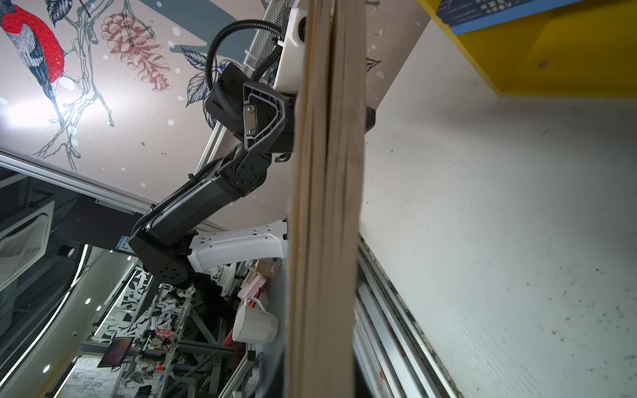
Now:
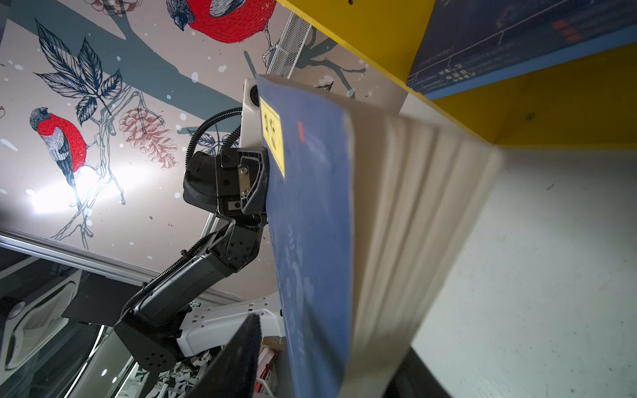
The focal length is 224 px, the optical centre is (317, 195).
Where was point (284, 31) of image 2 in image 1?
out of view
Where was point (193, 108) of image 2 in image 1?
[188, 23]
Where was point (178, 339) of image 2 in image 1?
[189, 256]
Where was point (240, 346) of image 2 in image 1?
on the gripper
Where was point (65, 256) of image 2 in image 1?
[52, 175]
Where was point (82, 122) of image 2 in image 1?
[55, 22]
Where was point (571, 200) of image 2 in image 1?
[561, 143]
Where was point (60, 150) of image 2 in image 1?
[32, 54]
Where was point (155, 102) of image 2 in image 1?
[142, 9]
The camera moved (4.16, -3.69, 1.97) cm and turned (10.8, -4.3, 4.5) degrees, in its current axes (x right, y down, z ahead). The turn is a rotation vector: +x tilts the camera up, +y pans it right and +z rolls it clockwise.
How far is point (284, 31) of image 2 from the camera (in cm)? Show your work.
Same point in image 1: out of view, so can't triangulate
Estimated depth ≈ 58.5 cm
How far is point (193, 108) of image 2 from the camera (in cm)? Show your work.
Same point in image 1: (188, 23)
Lens distortion: small, but non-square pixels can throw off triangulation
Estimated depth ≈ 61.9 cm
